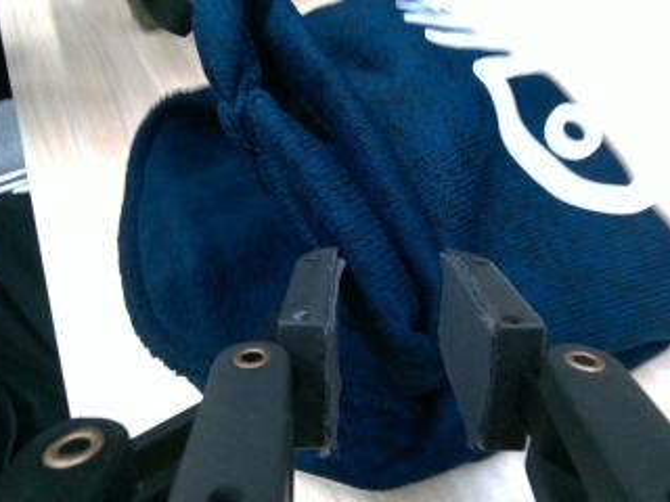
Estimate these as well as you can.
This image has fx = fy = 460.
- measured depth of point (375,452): 5 inches
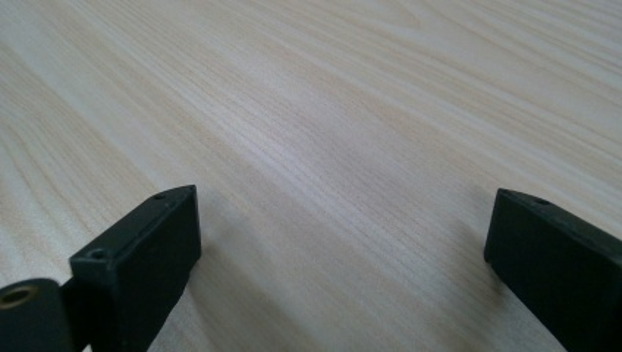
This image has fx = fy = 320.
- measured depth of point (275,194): 4 inches
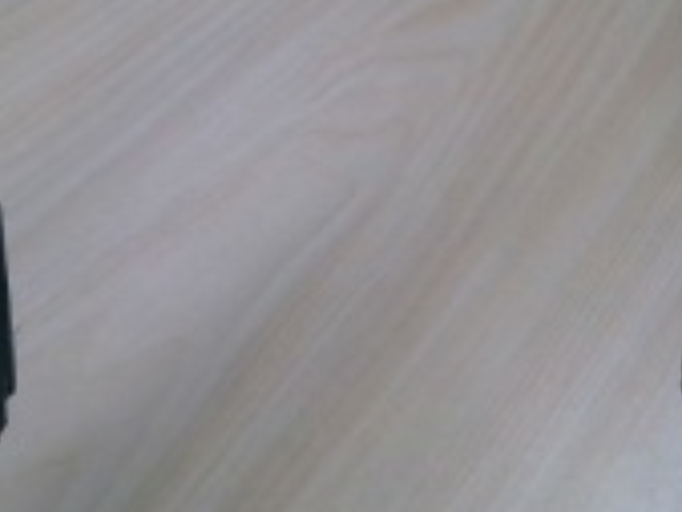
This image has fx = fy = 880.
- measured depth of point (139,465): 9 inches
